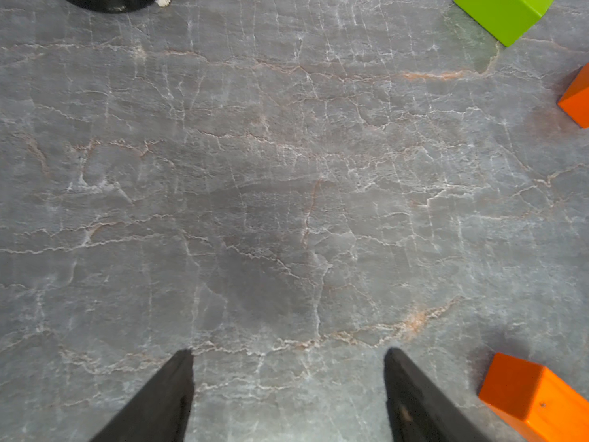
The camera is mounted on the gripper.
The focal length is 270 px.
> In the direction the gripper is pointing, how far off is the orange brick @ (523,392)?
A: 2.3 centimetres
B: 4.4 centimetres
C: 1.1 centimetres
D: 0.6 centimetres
A
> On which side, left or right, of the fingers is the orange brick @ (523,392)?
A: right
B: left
A
